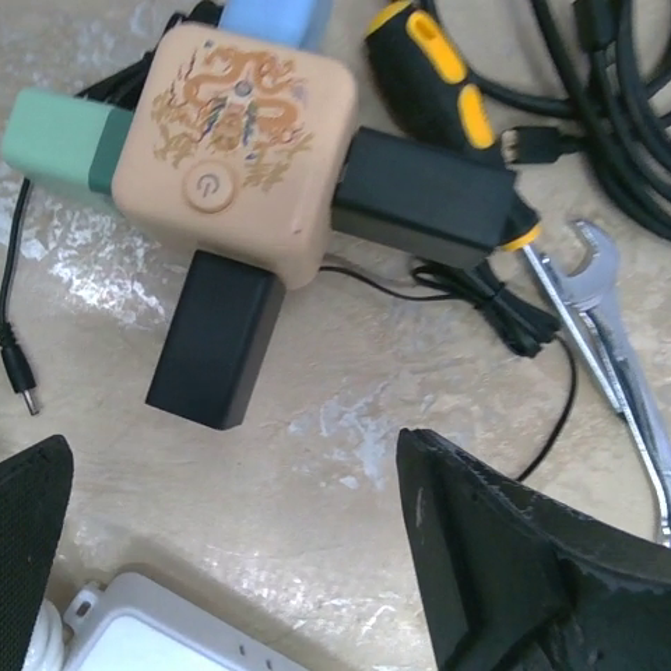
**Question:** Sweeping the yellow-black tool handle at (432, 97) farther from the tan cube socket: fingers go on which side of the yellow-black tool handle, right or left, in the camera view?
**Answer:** left

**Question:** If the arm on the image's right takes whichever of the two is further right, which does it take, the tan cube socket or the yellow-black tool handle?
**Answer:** the yellow-black tool handle

